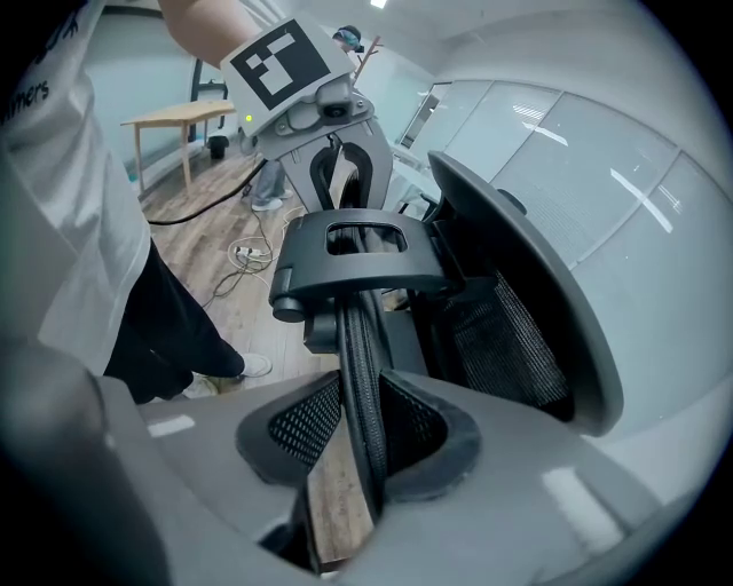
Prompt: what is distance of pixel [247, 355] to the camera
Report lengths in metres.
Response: 0.844 metres

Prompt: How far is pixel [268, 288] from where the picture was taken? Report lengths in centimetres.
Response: 111.9 centimetres

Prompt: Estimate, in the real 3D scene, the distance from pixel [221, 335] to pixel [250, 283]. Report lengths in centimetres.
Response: 40.5 centimetres

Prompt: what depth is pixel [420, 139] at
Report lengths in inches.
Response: 102.4 inches

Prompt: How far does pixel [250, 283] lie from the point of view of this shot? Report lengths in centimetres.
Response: 108.4 centimetres

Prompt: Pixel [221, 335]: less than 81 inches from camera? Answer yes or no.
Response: yes

